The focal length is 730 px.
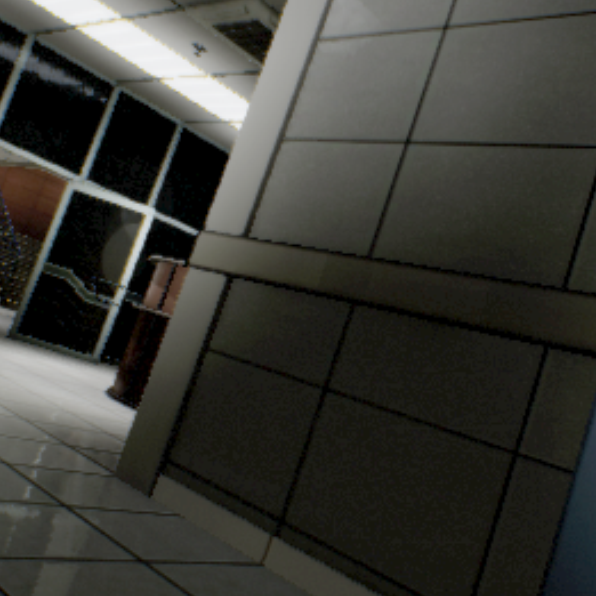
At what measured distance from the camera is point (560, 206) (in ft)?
7.19

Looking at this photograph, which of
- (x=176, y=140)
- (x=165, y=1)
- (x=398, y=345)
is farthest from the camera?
(x=176, y=140)

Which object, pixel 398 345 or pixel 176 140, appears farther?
pixel 176 140

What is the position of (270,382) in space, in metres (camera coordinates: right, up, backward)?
(-0.09, -0.33, -2.88)

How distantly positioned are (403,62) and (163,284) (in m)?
3.68

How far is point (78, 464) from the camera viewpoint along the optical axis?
337cm

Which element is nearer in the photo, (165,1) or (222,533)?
(222,533)

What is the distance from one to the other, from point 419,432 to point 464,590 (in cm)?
50

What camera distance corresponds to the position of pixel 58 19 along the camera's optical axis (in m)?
7.99

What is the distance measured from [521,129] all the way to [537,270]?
0.53 meters

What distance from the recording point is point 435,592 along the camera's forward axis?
2106mm

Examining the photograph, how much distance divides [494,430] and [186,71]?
681 cm

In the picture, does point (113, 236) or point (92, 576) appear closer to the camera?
point (92, 576)

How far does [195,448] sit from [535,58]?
1.99m

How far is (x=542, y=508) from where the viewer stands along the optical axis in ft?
6.38

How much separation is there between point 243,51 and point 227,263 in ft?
13.6

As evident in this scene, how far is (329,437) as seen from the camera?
2.58 meters

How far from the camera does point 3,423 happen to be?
3.81m

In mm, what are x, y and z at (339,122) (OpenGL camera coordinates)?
(190, 732, -3071)

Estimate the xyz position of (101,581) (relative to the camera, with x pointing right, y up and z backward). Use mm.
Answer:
(-496, -744, -2020)

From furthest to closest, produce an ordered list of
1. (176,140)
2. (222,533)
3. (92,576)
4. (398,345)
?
1. (176,140)
2. (222,533)
3. (398,345)
4. (92,576)

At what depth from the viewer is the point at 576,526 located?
1646mm

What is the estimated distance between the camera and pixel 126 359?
6275 mm
